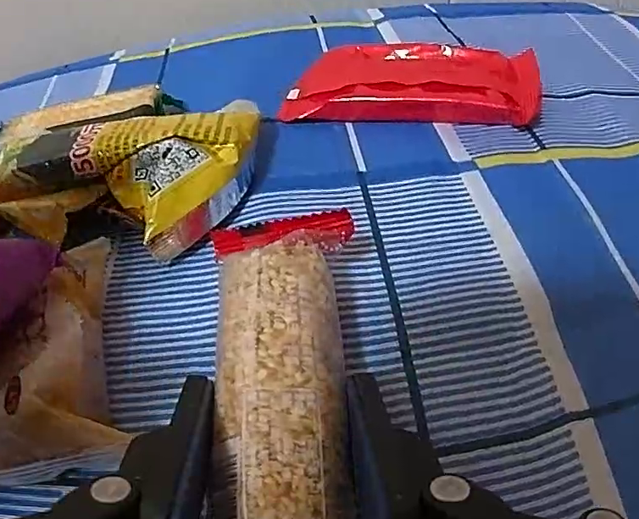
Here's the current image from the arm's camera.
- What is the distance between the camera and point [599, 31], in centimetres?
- about 28.0 centimetres
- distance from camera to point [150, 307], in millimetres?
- about 158 millimetres
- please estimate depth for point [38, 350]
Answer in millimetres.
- about 115 millimetres
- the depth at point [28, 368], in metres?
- about 0.111 metres
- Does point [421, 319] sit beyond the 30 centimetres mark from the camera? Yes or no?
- no
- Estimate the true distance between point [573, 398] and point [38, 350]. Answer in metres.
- about 0.139 metres
